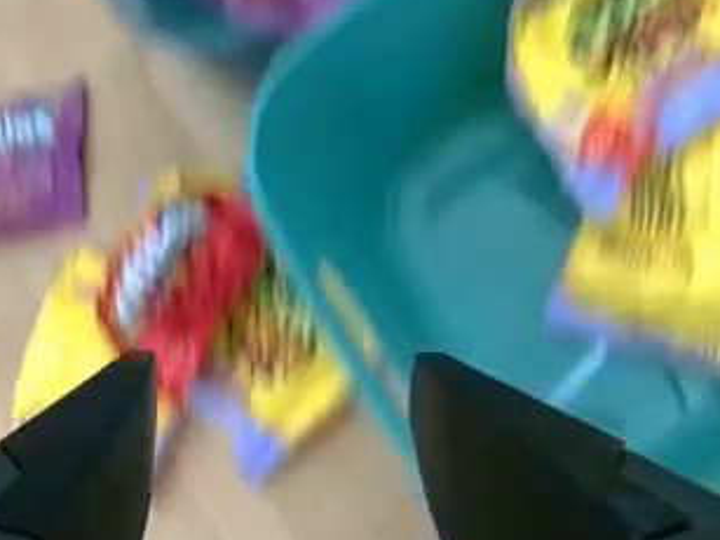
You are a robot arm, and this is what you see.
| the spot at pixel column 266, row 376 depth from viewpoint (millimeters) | 253 |
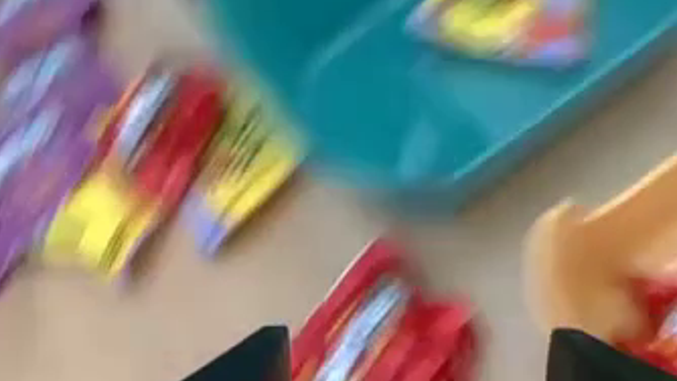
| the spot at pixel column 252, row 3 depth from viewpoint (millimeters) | 300 |
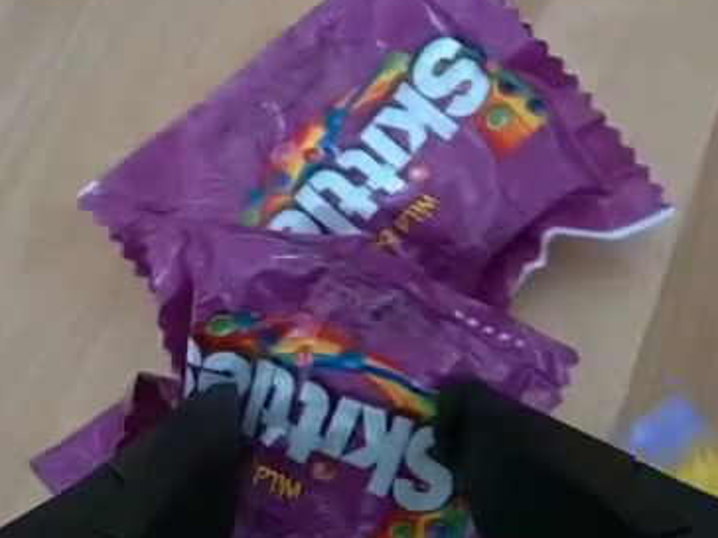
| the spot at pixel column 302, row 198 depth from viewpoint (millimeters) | 110 |
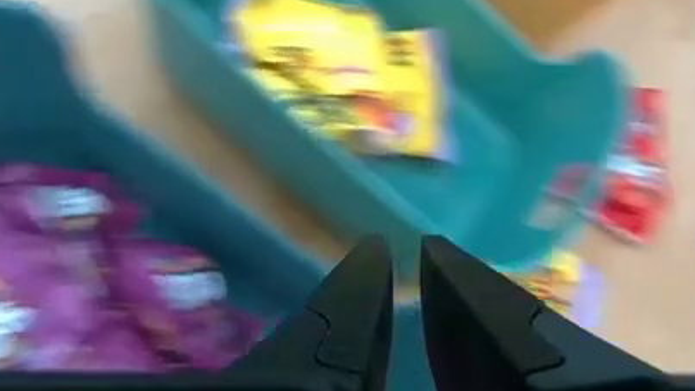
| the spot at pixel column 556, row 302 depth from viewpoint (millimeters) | 270 |
